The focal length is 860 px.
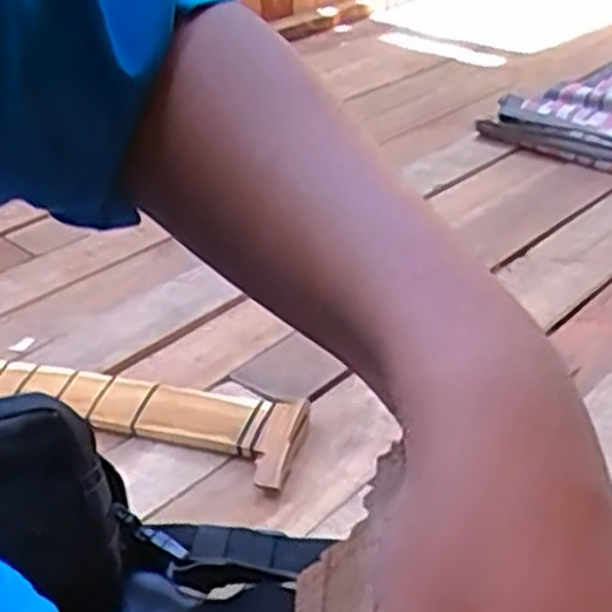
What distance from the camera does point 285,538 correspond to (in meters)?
0.663

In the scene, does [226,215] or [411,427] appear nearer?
[411,427]

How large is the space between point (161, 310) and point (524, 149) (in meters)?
0.605

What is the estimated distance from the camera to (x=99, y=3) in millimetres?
273

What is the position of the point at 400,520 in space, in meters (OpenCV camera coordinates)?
(0.024, 0.054, 0.214)

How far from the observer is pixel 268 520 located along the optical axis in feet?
2.264

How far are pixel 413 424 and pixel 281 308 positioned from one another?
0.282 ft

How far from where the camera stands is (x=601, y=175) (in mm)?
1151

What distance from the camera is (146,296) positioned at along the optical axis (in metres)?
0.960

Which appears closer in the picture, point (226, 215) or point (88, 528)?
point (226, 215)

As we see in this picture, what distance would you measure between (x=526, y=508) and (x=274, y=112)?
150 mm

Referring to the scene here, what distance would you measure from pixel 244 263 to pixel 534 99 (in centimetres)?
115.5

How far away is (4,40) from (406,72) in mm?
1405

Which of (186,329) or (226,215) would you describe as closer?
(226,215)

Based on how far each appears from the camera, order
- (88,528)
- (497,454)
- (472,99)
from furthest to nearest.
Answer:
1. (472,99)
2. (88,528)
3. (497,454)

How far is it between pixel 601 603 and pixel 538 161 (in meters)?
1.101

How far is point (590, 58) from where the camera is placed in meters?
1.385

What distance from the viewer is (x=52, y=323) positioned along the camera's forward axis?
3.126 feet

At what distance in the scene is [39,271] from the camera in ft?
3.346

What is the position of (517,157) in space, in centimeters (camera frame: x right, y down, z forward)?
(30.8, -21.6, 124.7)

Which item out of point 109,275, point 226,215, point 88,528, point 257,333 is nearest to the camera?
point 226,215

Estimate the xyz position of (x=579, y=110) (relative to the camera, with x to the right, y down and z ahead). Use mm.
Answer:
(427, -304, 1332)

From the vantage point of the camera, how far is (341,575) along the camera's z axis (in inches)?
11.06
